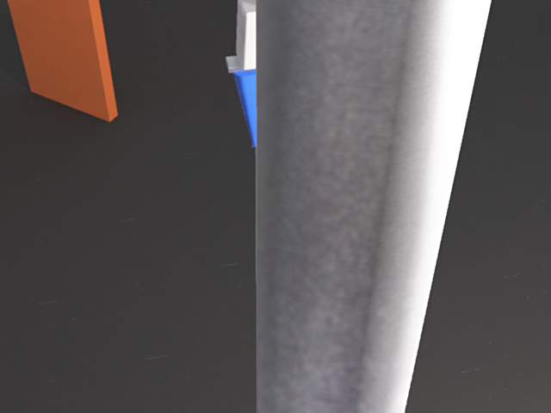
How far back from the lens is the surface at (475,83)?
2.35 metres
Looking at this photo, what's the depth of the surface at (242,116)?
2.20 metres
What is the distance between the camera and the surface at (263,237)?
0.28 metres
How far back from the lens is the surface at (174,123)?
2.17 metres
How distant is the surface at (235,216) from the surface at (242,116)?
0.41 metres
Compute the depth of the surface at (235,216) in camera coordinates.
1.91 metres
